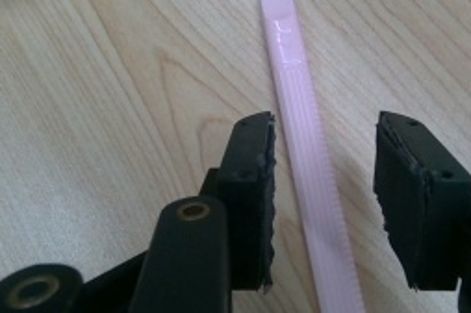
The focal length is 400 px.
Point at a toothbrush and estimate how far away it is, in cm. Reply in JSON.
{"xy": [342, 304], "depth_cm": 12.0}
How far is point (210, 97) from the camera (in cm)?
13.9
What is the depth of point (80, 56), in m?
0.14
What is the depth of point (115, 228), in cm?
12.8
